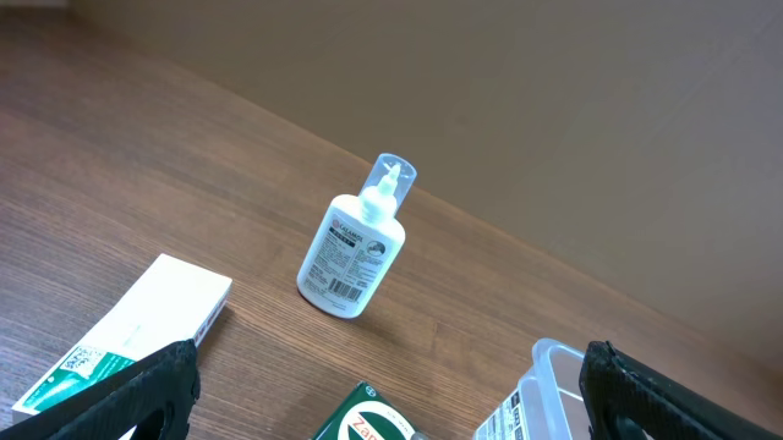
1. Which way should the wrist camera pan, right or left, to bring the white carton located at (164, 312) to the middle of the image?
Left
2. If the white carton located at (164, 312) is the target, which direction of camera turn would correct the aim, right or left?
Left
